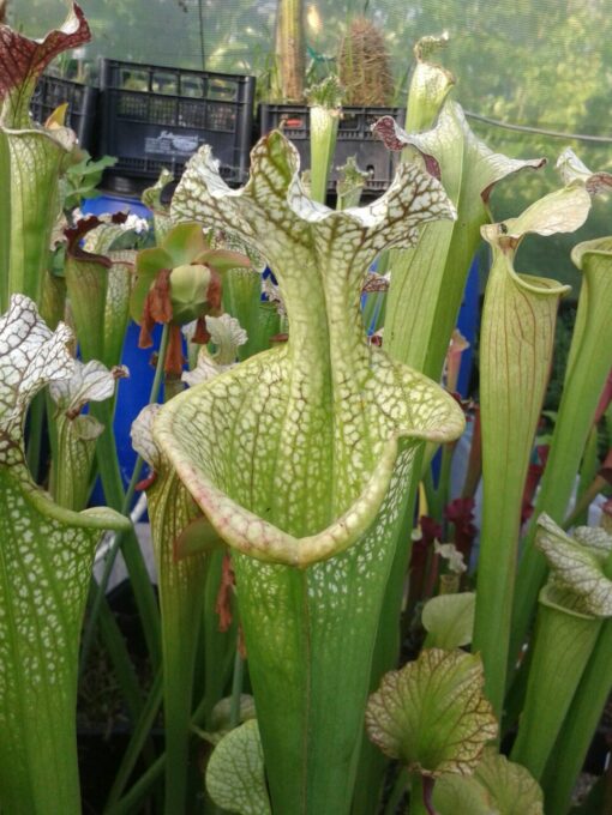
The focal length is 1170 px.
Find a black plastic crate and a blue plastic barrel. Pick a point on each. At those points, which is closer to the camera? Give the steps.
Black plastic crate: at (174, 119), depth ≈ 289.1 cm
Blue plastic barrel: at (132, 351), depth ≈ 255.4 cm
Comparison: 255.4 < 289.1
Closer to the camera: blue plastic barrel
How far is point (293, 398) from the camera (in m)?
0.91
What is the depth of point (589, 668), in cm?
112.8
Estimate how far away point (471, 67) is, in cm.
335.4
